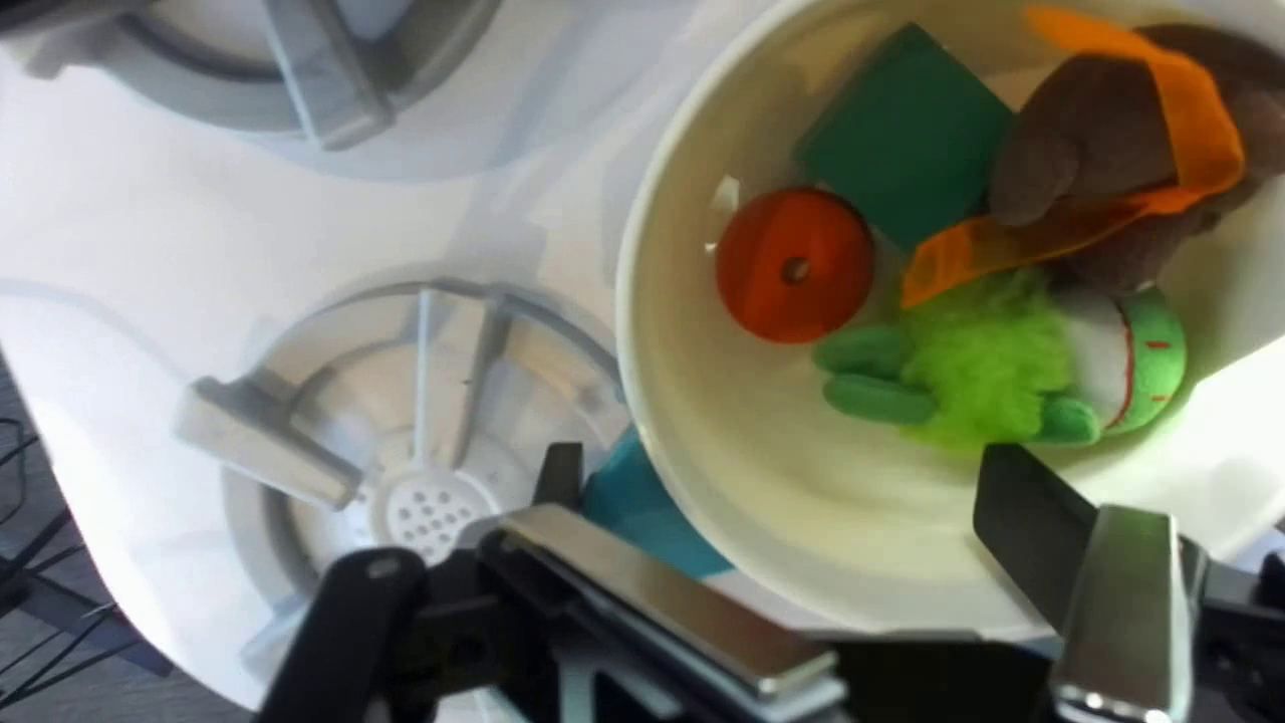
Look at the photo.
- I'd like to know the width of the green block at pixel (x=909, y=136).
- 3.6cm
